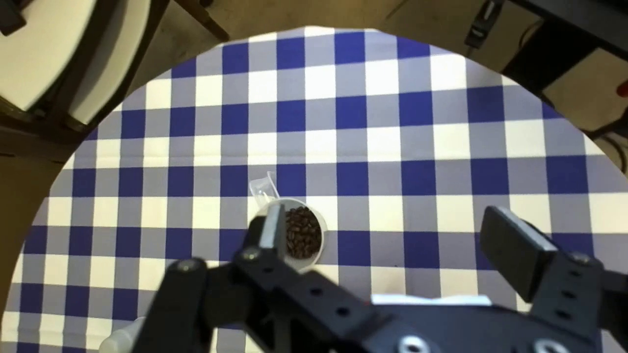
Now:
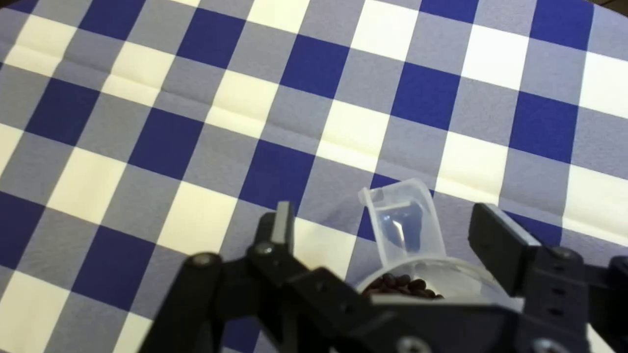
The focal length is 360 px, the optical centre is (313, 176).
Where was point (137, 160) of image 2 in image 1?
[171, 194]
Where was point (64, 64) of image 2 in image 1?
[122, 159]
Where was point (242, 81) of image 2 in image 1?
[203, 139]
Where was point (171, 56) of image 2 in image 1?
[167, 137]
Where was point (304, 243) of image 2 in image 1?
[254, 207]
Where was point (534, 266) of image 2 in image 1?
on the gripper
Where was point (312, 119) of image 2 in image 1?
[241, 146]
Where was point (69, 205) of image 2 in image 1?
[149, 223]
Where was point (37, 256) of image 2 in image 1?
[146, 249]
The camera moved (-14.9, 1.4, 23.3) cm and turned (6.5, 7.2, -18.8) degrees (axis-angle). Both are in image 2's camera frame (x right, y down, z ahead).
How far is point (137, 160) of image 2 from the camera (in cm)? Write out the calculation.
In image 1: (171, 194)
Lens distortion: small
With the camera's turn undone = (171, 194) rotated by (-6.5, -7.2, 18.8) degrees = (111, 179)
Shift in x = 111 − 137 = -26 px
Pixels from centre = 111 − 313 = -202 px
Depth = (focal length × move right − pixels from centre × move ahead) / shift = (360 × (-14.9) − (-202) × 23.3) / (-26) = (-5364 − (-4706.6)) / (-26) = -657.4 / (-26) = 25.3 cm
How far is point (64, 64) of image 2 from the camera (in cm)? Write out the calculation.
In image 1: (122, 159)
Lens distortion: small
With the camera's turn undone = (122, 159) rotated by (-6.5, -7.2, 18.8) degrees = (73, 127)
Shift in y = 127 − 64 = 63 px
Pixels from centre = 127 − 176 = -49 px
Depth = (focal length × move down − pixels from centre × move ahead) / shift = (360 × 1.4 − (-49) × 23.3) / 63 = (504 − (-1141.7)) / 63 = 1645.7 / 63 = 26.1 cm
